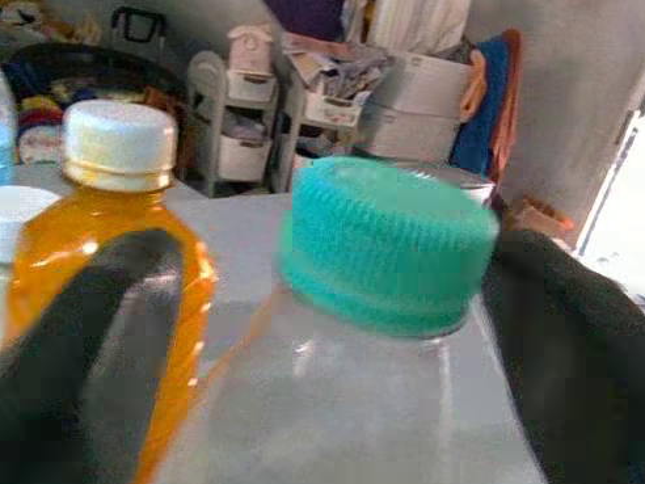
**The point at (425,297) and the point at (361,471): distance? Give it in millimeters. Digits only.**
36

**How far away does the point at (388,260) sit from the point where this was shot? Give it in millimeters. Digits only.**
72

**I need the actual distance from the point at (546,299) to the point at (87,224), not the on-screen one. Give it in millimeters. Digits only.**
119

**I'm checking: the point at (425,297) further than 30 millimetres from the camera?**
yes

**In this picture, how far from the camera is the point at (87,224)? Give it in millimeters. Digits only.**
145

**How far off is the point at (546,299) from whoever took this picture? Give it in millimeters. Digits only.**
78

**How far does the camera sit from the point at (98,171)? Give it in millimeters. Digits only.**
142

